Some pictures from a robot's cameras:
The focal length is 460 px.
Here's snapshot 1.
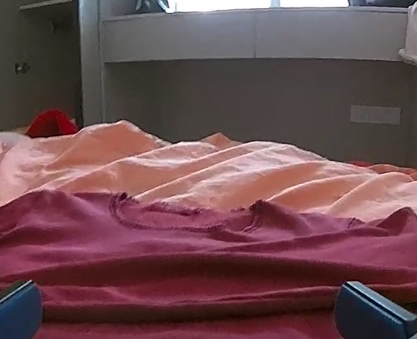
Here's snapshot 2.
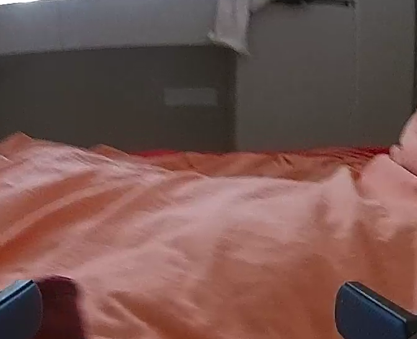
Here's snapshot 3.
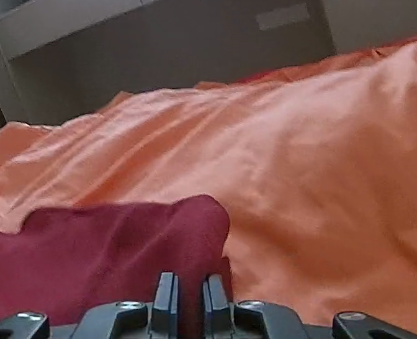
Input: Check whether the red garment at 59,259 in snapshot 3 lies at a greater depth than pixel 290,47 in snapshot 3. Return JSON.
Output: {"value": false}
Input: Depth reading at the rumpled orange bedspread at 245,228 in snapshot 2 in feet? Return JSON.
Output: {"value_ft": 1.3}
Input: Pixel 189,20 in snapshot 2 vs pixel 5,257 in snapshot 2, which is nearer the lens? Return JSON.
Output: {"value": "pixel 5,257 in snapshot 2"}
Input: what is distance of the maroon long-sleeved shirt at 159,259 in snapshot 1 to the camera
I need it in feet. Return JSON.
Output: {"value_ft": 1.0}
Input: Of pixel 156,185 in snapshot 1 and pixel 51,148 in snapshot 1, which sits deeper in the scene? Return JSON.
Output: {"value": "pixel 51,148 in snapshot 1"}
